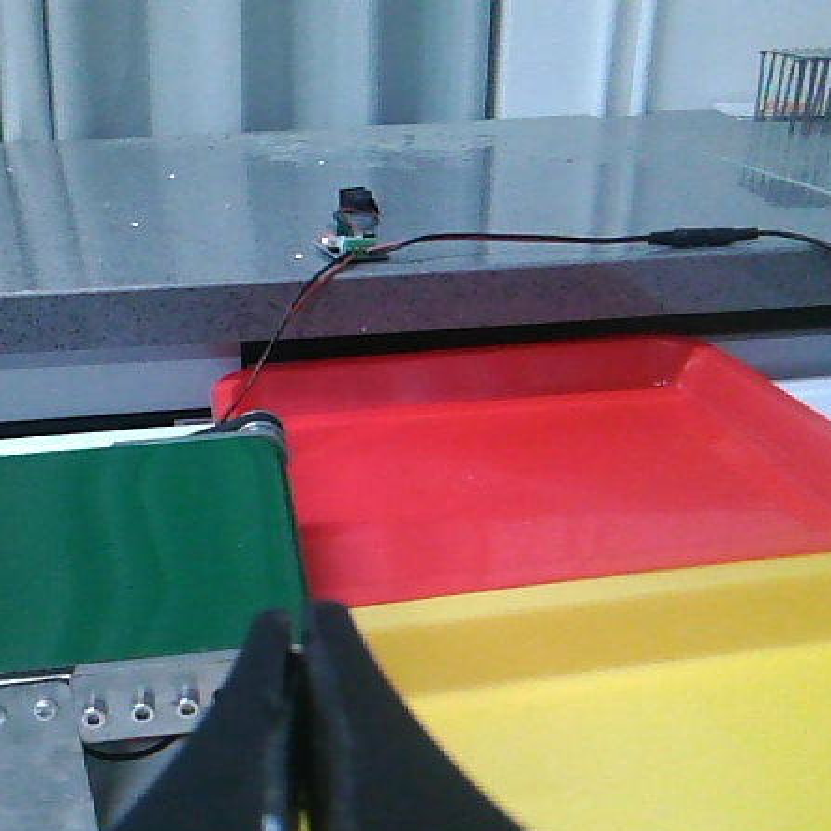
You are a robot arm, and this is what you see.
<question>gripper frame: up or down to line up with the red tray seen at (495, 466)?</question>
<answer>Move the gripper down.</answer>
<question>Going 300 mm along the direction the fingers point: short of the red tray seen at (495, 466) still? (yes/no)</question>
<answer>Yes.</answer>
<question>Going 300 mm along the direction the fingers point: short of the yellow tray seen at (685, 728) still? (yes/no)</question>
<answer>No.</answer>
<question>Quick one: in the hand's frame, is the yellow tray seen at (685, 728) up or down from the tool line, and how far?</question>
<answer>Move 155 mm down.</answer>
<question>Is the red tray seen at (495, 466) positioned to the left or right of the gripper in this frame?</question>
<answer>Hmm, right.</answer>
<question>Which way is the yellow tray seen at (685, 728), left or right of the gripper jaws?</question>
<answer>Right, judging by the image.</answer>
